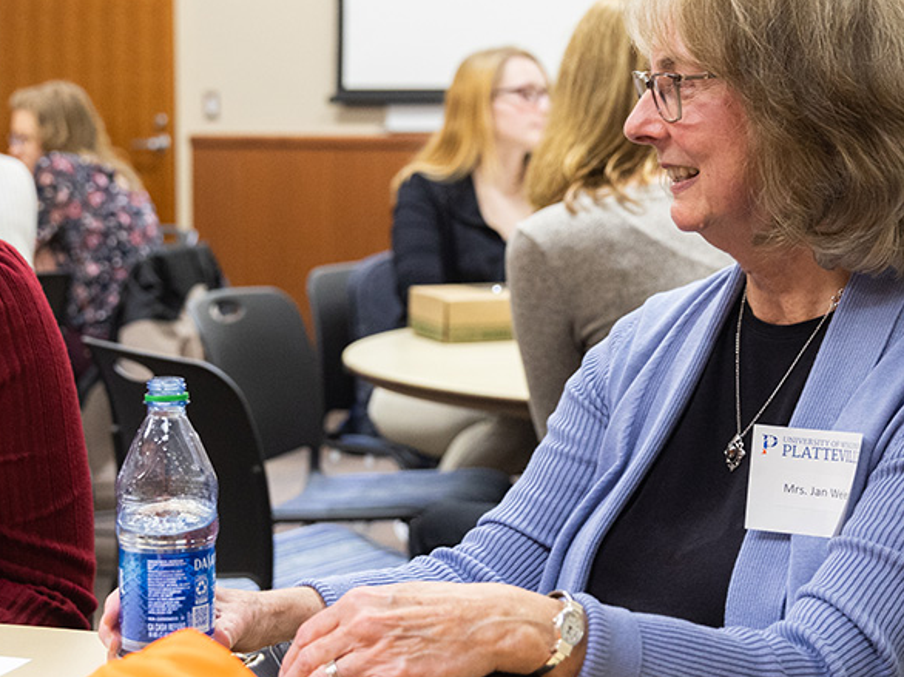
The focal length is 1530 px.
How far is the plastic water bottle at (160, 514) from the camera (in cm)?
140.0
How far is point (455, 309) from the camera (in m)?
3.57
